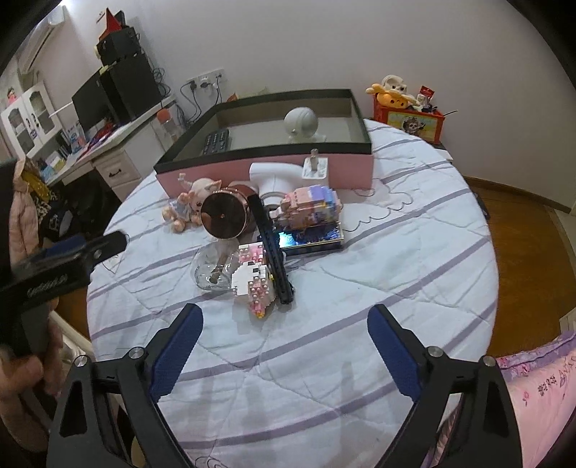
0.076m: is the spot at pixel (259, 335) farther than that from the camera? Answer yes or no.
Yes

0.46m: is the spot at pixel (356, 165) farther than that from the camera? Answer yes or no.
No

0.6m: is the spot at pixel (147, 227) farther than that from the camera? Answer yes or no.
No

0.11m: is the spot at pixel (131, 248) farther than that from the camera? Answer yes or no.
Yes

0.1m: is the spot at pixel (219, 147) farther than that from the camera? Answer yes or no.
Yes

